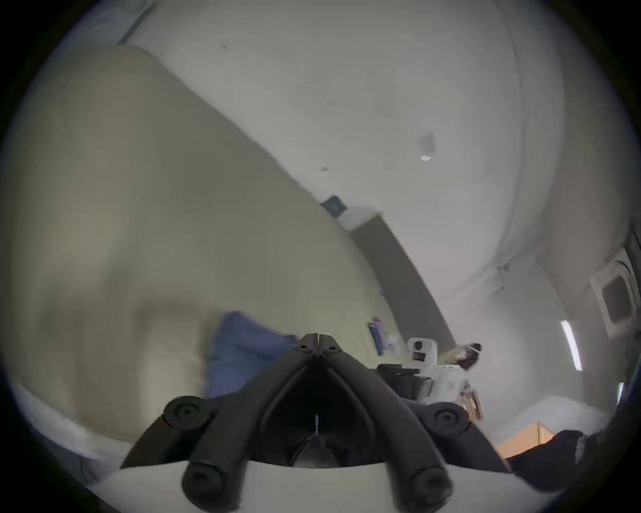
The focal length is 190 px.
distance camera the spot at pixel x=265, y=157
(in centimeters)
Roughly 91.9 cm from the viewpoint.
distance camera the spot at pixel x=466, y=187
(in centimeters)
Roughly 158.6 cm from the viewpoint.
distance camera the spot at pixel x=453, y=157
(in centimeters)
Roughly 127.8 cm from the viewpoint.
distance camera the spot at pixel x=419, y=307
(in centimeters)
Roughly 101.1 cm from the viewpoint.
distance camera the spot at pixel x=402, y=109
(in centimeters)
Roughly 92.8 cm from the viewpoint.
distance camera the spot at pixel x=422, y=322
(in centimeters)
Roughly 95.7 cm from the viewpoint.
